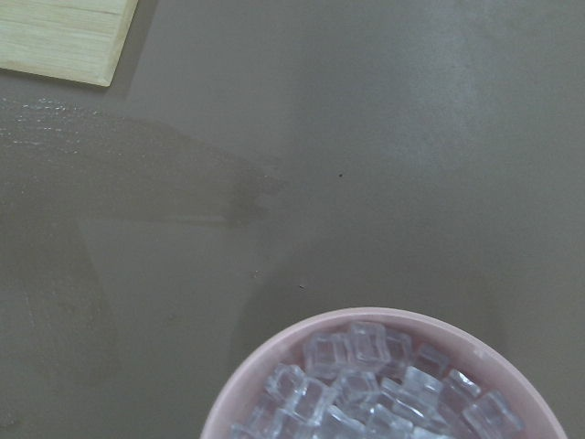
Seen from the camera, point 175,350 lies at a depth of 34.4 centimetres.
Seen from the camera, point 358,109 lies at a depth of 35.8 centimetres.
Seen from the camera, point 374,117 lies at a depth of 35.4 centimetres.
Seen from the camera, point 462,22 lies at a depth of 35.8 centimetres.
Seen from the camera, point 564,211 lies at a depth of 32.1 centimetres.
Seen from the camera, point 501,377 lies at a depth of 22.9 centimetres.
